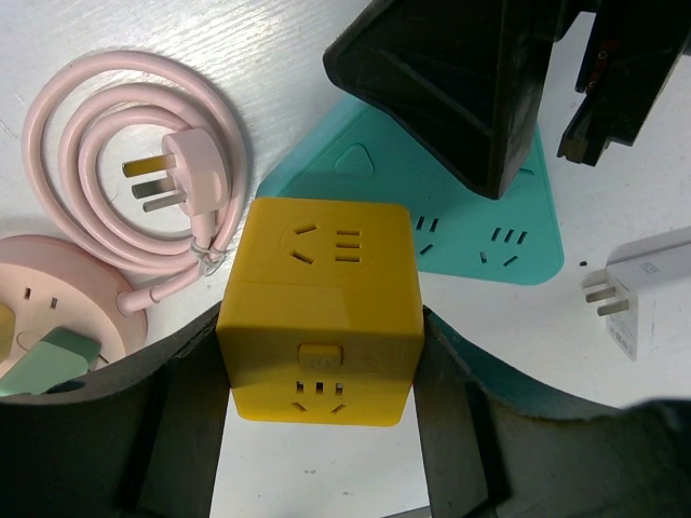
For the white adapter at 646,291 to reach the yellow cube socket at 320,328, which depth direction relative to the camera is needed: farther or closer?
(1) closer (2) farther
(1) closer

Depth relative to the camera, the plug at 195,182 vs the yellow cube socket: closer or farther?
(1) closer (2) farther
(2) farther

In the wrist camera image, does the teal triangular power strip need to be moved right or left to be at the plug?
(1) right (2) left
(2) left

The gripper's maximum opening is 4.5 cm. Is the yellow cube socket narrow enough to go between the fingers?
(1) Yes (2) No
(2) No

With respect to the picture, does the yellow cube socket head down or up to reach the teal triangular power strip?
(1) up (2) down
(1) up

Which 3D move takes the white adapter at 646,291 to the teal triangular power strip at 358,155, stated as camera left/right, up/down and forward/back distances?
(1) left 14.9 cm, then down 5.6 cm, then back 5.1 cm (2) right 14.9 cm, then down 5.6 cm, then back 5.1 cm (3) right 14.9 cm, then up 5.6 cm, then back 5.1 cm (4) left 14.9 cm, then up 5.6 cm, then back 5.1 cm
(4) left 14.9 cm, then up 5.6 cm, then back 5.1 cm

